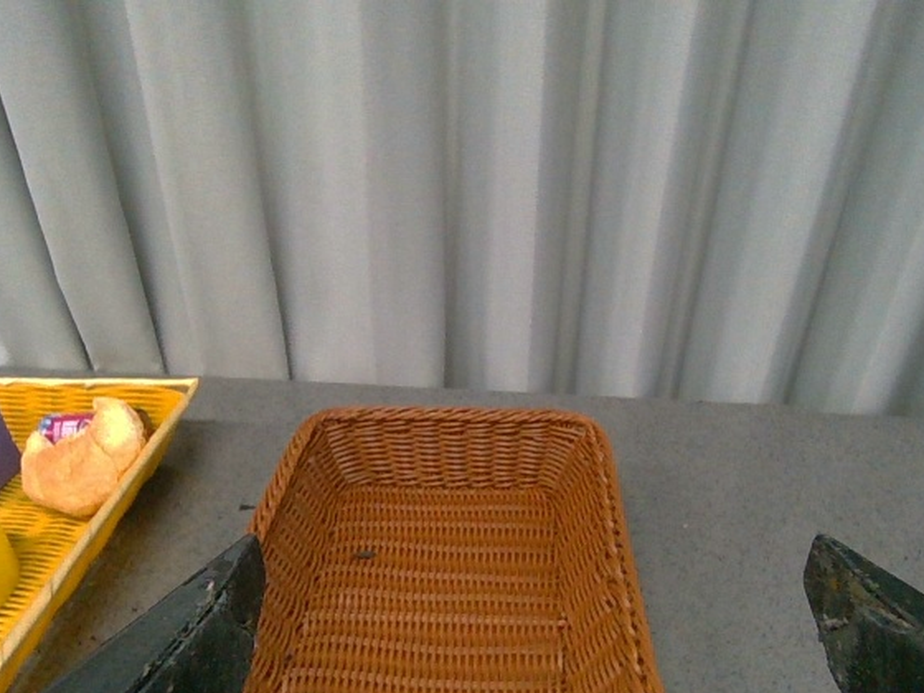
[INFO] sideways move to the brown basket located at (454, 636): 1.7 cm to the left
[INFO] fingers-to-brown basket vertical offset, gripper frame: 26.4 cm down
